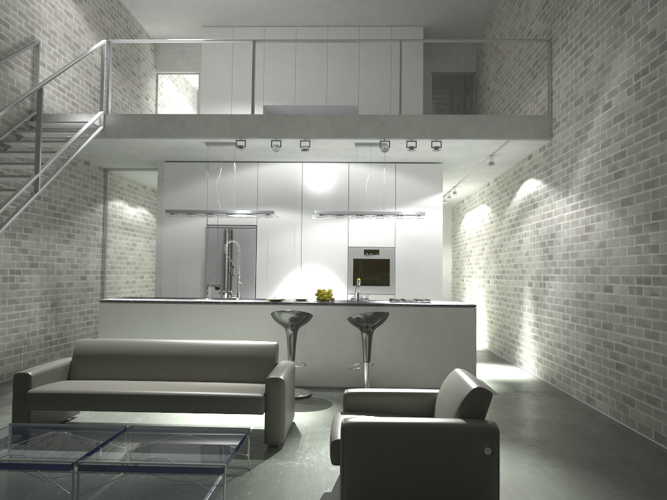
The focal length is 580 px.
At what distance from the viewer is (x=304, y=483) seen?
3.63m

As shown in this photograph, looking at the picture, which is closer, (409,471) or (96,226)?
(409,471)

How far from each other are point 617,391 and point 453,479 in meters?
3.00

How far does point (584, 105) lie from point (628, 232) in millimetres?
1703

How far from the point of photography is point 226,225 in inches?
347

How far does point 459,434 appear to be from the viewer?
3014 millimetres

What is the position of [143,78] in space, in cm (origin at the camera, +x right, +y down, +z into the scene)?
(-366, -331, 1114)

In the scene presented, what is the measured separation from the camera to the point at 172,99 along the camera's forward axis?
11862mm

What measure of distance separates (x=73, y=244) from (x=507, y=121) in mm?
6258

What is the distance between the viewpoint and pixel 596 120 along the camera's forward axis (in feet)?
19.0

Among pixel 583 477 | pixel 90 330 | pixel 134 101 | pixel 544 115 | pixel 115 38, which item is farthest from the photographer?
pixel 134 101

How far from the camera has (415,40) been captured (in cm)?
720

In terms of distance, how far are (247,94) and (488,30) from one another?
4592 mm

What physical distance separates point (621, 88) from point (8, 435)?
18.4 ft

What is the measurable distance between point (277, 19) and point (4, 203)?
6.89 metres

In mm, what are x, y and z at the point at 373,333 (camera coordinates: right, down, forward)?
(462, 965, 6661)

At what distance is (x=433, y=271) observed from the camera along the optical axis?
8.55 meters

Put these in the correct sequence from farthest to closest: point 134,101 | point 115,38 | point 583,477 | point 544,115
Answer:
1. point 134,101
2. point 115,38
3. point 544,115
4. point 583,477

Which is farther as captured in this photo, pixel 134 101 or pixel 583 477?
pixel 134 101

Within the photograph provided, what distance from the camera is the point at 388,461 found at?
9.90ft

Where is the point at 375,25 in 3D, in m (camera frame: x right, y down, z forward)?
(0.79, -4.23, 10.88)

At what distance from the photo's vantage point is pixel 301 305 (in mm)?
6705

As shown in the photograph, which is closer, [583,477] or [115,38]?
[583,477]
